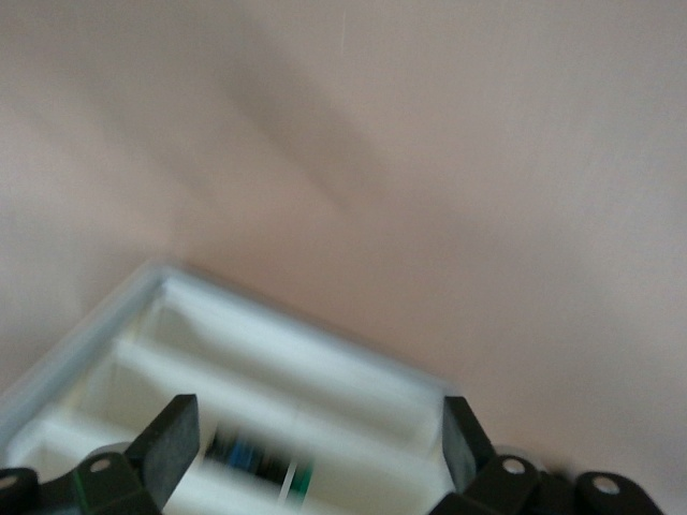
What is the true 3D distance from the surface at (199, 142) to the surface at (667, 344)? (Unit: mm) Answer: 382
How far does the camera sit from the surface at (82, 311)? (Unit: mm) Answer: 393
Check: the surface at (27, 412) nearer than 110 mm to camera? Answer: No
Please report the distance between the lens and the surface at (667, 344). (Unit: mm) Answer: 316
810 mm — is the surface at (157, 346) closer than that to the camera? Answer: Yes
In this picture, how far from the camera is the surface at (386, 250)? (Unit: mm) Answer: 315
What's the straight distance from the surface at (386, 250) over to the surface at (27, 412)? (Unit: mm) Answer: 238
